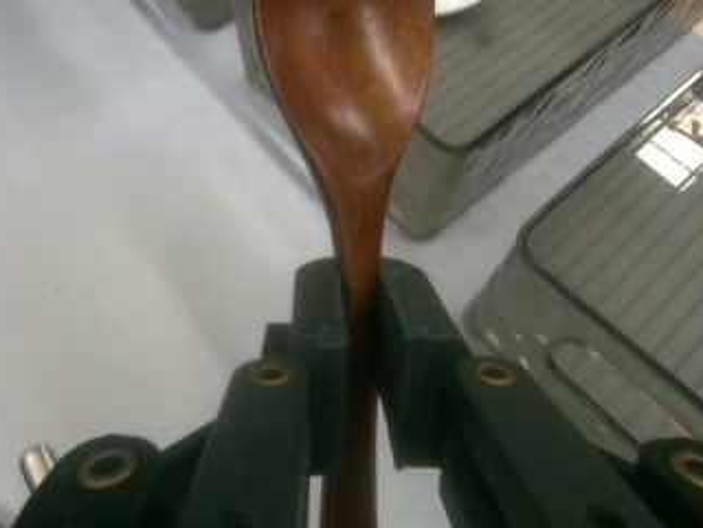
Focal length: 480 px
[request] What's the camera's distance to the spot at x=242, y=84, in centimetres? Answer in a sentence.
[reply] The spot at x=242, y=84 lies at roughly 27.7 cm from the camera.
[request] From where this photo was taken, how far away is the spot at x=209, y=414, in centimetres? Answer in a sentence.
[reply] Measured from the camera, the spot at x=209, y=414 is 20.6 cm away.
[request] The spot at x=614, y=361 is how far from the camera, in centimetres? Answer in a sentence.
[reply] Seen from the camera, the spot at x=614, y=361 lies at a depth of 15.6 cm.
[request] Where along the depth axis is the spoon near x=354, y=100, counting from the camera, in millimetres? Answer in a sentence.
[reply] In camera coordinates, the spoon near x=354, y=100 has a depth of 89 mm.
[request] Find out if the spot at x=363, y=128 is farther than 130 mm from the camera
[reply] No
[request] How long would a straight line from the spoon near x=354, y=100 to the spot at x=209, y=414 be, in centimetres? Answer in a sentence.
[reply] From the spoon near x=354, y=100 to the spot at x=209, y=414 it is 16.4 cm.
